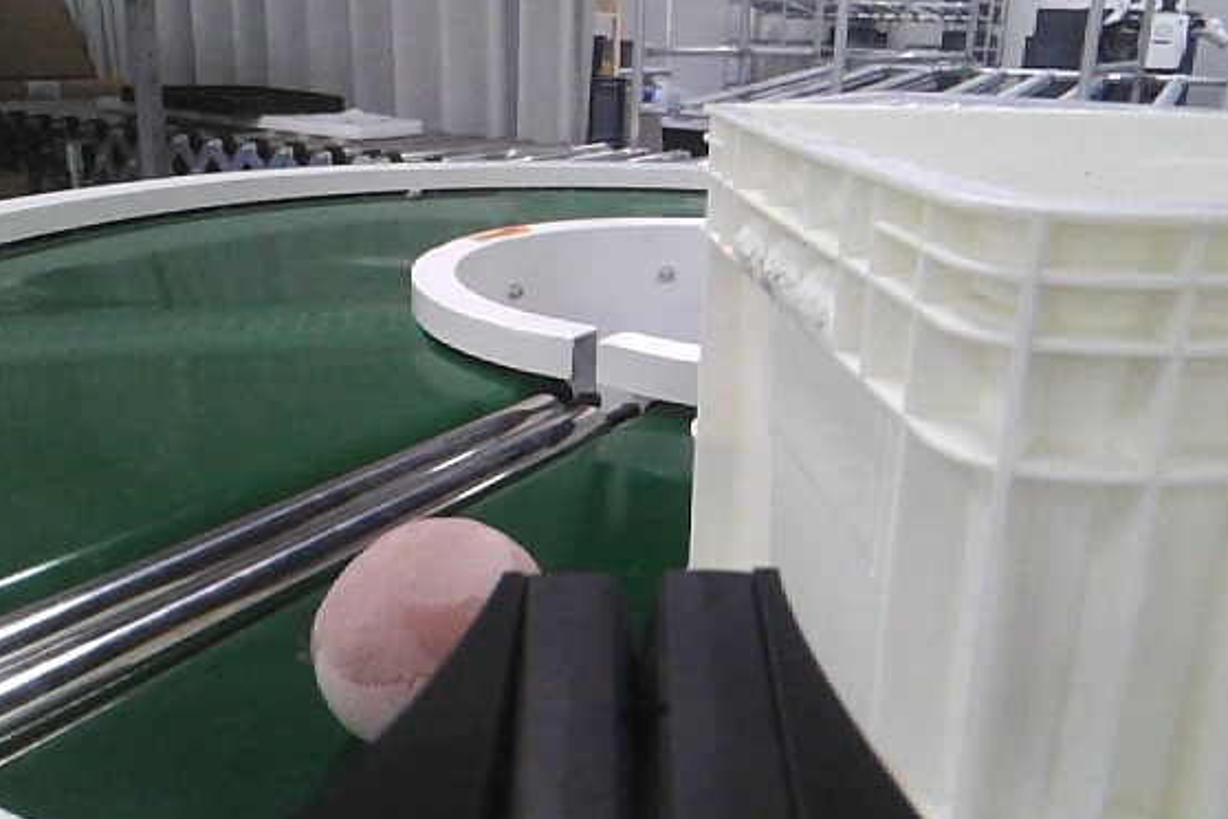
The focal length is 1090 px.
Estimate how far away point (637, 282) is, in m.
1.184
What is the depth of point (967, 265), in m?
0.205
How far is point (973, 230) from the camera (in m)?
0.207
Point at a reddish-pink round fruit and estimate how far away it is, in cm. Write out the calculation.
Position in the image: (412, 624)
Endpoints: (321, 694), (485, 525)
Apparent size = √((485 - 321)² + (694 - 525)²) = 235 px
Real size ≈ 7.7 cm
Depth = focal length · real size / apparent size = 1090 · 7.7 / 235 = 35.7 cm
